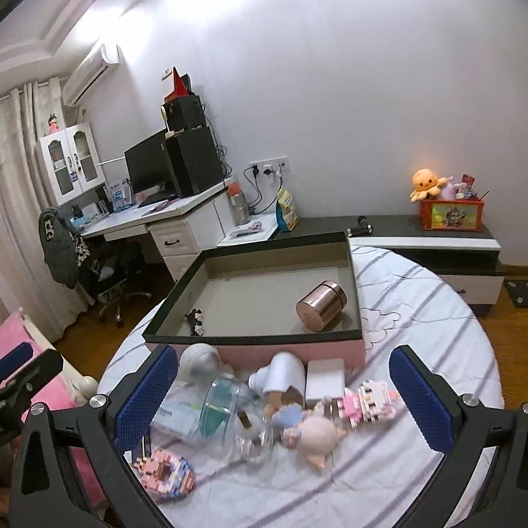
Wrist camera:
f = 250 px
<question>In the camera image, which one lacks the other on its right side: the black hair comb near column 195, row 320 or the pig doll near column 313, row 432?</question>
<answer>the pig doll</answer>
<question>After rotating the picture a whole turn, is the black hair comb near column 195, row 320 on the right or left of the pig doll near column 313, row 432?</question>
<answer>left</answer>
